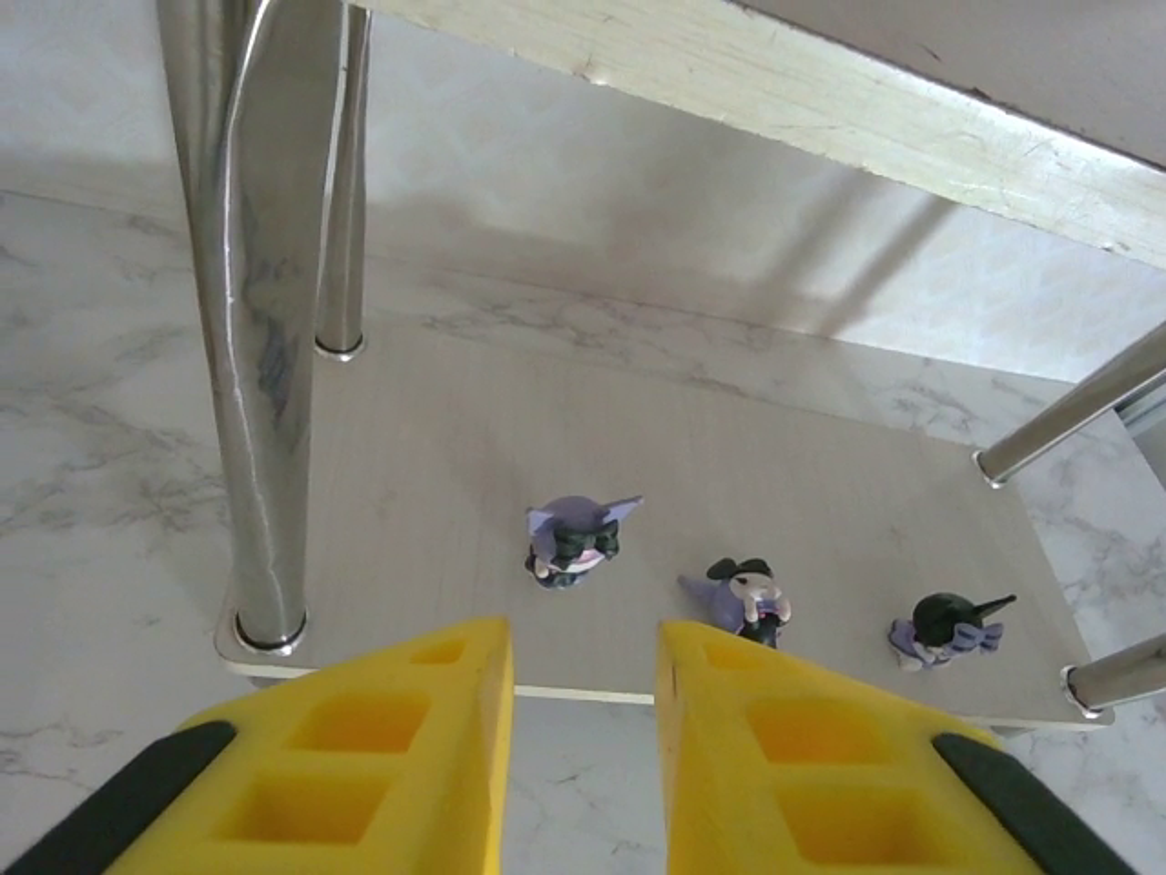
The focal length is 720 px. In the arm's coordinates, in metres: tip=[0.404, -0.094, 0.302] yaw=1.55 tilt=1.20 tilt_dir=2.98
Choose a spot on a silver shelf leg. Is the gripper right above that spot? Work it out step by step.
Silver shelf leg: at (252, 64)
Spot straight below the gripper: (383, 858)
Gap right in the image ≈ -0.060 m
Gap up in the image ≈ 0.065 m
Image right, in the arm's axes = (cos(yaw), sin(yaw)) = (cos(1.55), sin(1.55)) = (0.021, 1.000)
Image up, in the arm's axes = (-sin(yaw), cos(yaw)) = (-1.000, 0.021)
Move = gap right · image right + gap up · image up = -0.060 · (0.021, 1.000) + 0.065 · (-1.000, 0.021) = (-0.066, -0.059) m
Target = tip + move = (0.404, -0.094) + (-0.066, -0.059) = (0.338, -0.153) m
Distance to move = √((-0.066)² + (-0.059)²) = 0.089 m
Lined up (within 0.02 m)? 0.089 ≥ 0.02, so no
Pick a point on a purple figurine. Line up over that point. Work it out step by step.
Purple figurine: at (572, 529)
Spot straight below the gripper: (383, 858)
Gap right in the image ≈ 0.052 m
Gap up in the image ≈ 0.121 m
Image right, in the arm's axes = (cos(yaw), sin(yaw)) = (cos(1.55), sin(1.55)) = (0.021, 1.000)
Image up, in the arm's axes = (-sin(yaw), cos(yaw)) = (-1.000, 0.021)
Move = gap right · image right + gap up · image up = 0.052 · (0.021, 1.000) + 0.121 · (-1.000, 0.021) = (-0.120, 0.055) m
Target = tip + move = (0.404, -0.094) + (-0.120, 0.055) = (0.284, -0.039) m
Distance to move = √((-0.120)² + 0.055²) = 0.132 m
Already lined up (within 0.02 m)? 0.132 ≥ 0.02, so no
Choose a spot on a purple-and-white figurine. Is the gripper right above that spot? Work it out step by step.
Purple-and-white figurine: at (944, 629)
Spot straight below the gripper: (383, 858)
Gap right in the image ≈ 0.259 m
Gap up in the image ≈ 0.111 m
Image right, in the arm's axes = (cos(yaw), sin(yaw)) = (cos(1.55), sin(1.55)) = (0.021, 1.000)
Image up, in the arm's axes = (-sin(yaw), cos(yaw)) = (-1.000, 0.021)
Move = gap right · image right + gap up · image up = 0.259 · (0.021, 1.000) + 0.111 · (-1.000, 0.021) = (-0.106, 0.261) m
Target = tip + move = (0.404, -0.094) + (-0.106, 0.261) = (0.298, 0.167) m
Distance to move = √((-0.106)² + 0.261²) = 0.282 m
Lined up (within 0.02 m)? 0.282 ≥ 0.02, so no
